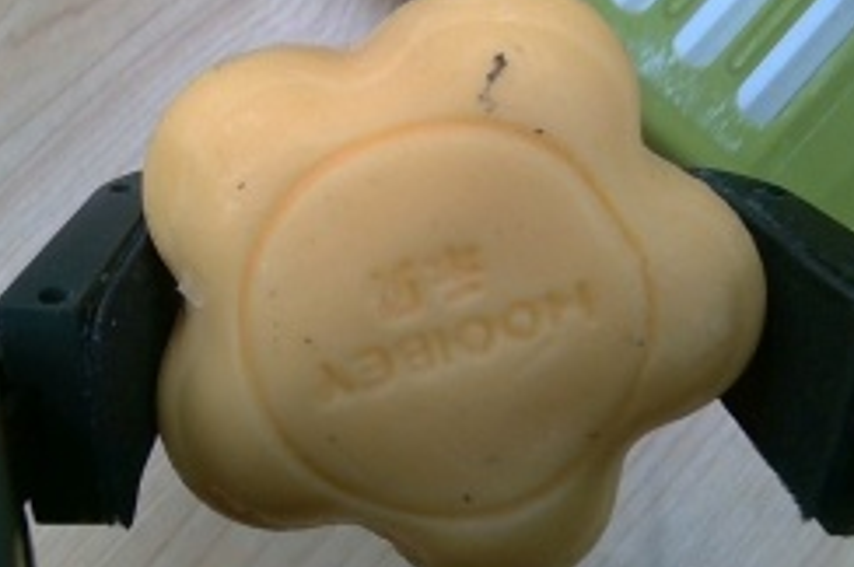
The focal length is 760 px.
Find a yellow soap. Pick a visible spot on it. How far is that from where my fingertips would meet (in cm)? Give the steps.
Where the fingertips would meet: pixel (422, 257), depth ~ 11.4 cm
Yellow soap: pixel (474, 285), depth ~ 6.2 cm
Ahead = object depth - fingertip depth = 6.2 - 11.4 = -5.2 cm
Right of the fingertips ~ 0.0 cm
Down from the fingertips ~ -0.1 cm
Total distance = sqrt(ahead**2 + right**2 + down**2) = sqrt((-5.2)**2 + 0.0**2 + (-0.1)**2) = 5.2 cm
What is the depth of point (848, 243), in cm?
7.3
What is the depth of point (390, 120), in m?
0.062
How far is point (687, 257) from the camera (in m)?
0.067
